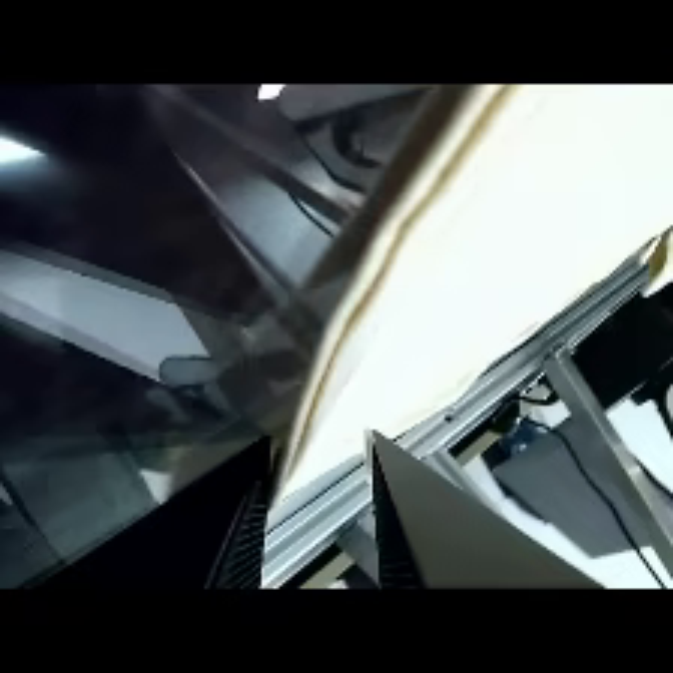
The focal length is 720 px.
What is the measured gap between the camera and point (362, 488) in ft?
1.514

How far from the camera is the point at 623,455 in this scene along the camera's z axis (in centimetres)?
58.0

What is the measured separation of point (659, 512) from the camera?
55.5 cm

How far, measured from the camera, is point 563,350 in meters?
0.630

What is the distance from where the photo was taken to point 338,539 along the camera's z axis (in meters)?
0.472

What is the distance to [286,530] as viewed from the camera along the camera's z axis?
0.431m

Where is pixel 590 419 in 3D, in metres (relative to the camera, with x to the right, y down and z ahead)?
(0.227, 0.059, 0.593)

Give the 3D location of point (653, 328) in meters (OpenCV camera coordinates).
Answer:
(0.342, -0.019, 0.726)

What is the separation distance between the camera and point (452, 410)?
1.744 feet

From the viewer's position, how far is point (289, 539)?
1.420 feet

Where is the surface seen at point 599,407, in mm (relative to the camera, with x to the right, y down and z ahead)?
(242, 50, 611)

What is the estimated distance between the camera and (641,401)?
742 millimetres
